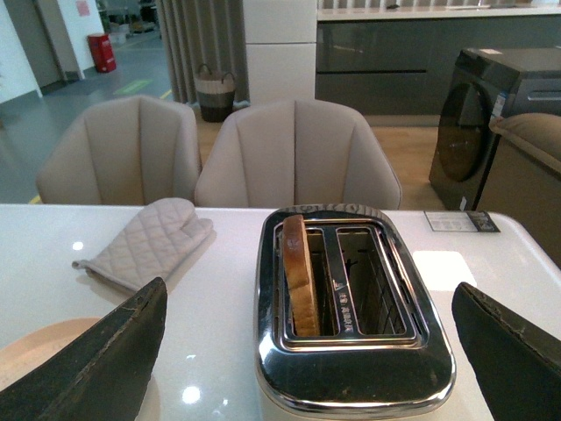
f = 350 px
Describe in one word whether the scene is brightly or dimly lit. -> Bright
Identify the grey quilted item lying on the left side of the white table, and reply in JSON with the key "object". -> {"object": "oven mitt"}
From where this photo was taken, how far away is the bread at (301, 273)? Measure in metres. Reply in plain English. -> Looks like 0.282 meters.
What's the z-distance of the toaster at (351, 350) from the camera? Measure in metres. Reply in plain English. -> Around 0.255 meters.
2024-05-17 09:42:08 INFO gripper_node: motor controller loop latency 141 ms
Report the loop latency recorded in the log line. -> 141 ms
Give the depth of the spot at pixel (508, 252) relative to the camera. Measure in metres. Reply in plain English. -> I'd say 0.643 meters.
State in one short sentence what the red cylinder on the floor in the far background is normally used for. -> It looks like a fire extinguisher, which is used for putting out small fires.
